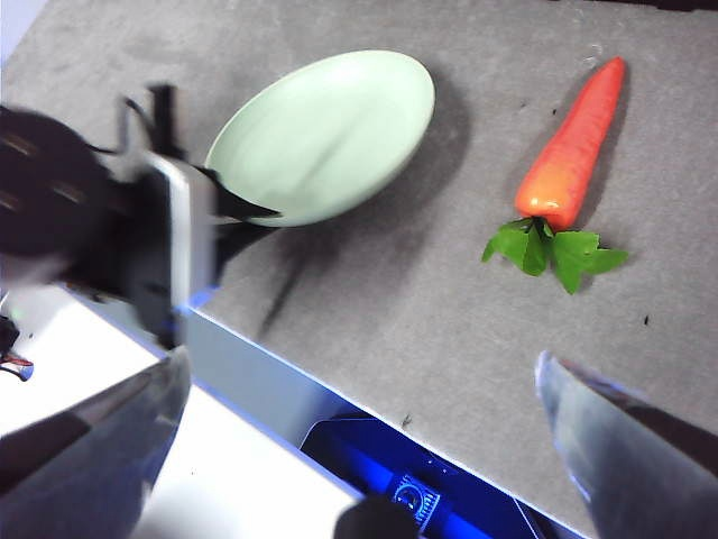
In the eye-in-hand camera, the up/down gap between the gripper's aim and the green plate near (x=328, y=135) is 21 mm up.
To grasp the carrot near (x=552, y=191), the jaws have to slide right.
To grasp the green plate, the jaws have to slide left.
